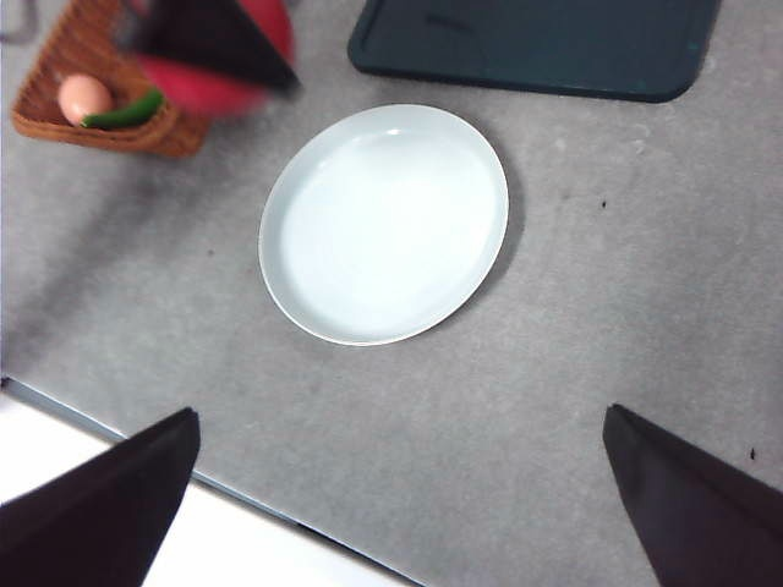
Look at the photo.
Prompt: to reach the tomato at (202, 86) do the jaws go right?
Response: no

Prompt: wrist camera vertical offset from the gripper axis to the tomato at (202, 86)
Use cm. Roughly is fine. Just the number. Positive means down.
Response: -7

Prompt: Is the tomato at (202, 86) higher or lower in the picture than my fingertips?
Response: higher

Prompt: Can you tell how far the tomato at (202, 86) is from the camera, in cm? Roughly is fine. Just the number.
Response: 27

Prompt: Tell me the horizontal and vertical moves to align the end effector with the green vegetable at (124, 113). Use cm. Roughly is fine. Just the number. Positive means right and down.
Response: -23, -4

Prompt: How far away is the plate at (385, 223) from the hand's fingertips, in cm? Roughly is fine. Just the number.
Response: 29

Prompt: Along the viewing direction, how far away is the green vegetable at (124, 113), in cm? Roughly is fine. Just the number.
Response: 46

